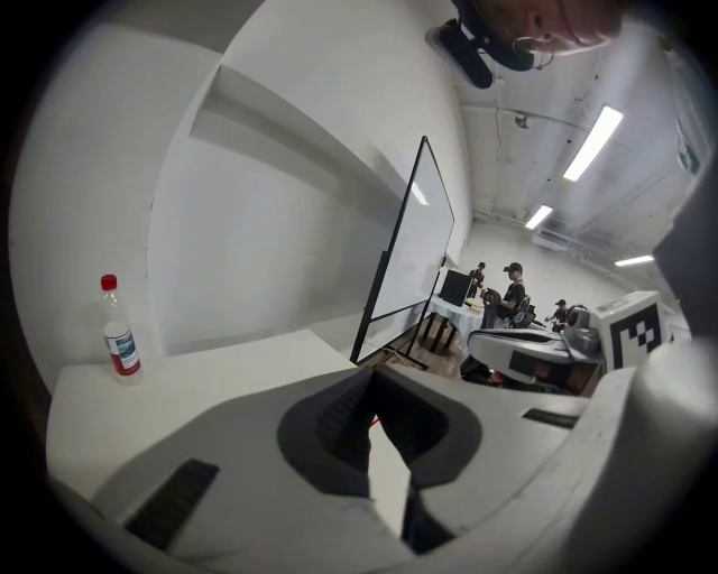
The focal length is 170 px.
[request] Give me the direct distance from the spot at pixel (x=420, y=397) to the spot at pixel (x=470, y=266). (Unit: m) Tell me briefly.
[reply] The distance from the spot at pixel (x=420, y=397) to the spot at pixel (x=470, y=266) is 4.743 metres.
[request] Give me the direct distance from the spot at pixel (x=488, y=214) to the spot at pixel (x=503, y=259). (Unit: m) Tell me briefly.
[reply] The distance from the spot at pixel (x=488, y=214) to the spot at pixel (x=503, y=259) is 1.172 metres.
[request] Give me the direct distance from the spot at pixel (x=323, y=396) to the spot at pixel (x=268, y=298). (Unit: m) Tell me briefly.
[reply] The distance from the spot at pixel (x=323, y=396) to the spot at pixel (x=268, y=298) is 0.684 metres.
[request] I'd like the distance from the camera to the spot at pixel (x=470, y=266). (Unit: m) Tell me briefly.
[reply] Relative to the camera, the spot at pixel (x=470, y=266) sits at a depth of 3.904 metres.
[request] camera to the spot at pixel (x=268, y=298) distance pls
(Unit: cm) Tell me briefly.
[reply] Measured from the camera, the spot at pixel (x=268, y=298) is 64.3 centimetres away.
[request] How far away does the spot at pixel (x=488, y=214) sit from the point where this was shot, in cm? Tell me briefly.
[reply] Seen from the camera, the spot at pixel (x=488, y=214) lies at a depth of 341.4 centimetres.
